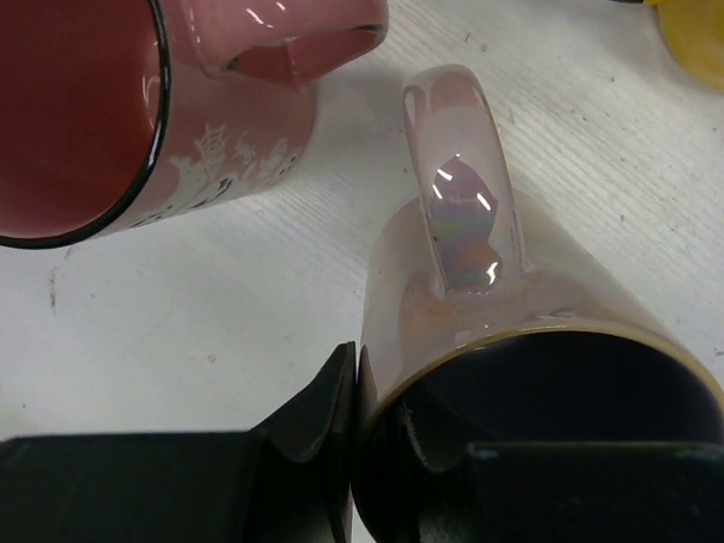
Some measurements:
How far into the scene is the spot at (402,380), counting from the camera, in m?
0.092 m
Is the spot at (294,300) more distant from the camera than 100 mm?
yes
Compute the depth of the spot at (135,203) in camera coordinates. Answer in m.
0.113 m
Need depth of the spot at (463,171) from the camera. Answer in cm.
9.7 cm
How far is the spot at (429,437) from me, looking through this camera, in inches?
1.6 in
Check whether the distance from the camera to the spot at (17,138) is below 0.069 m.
no
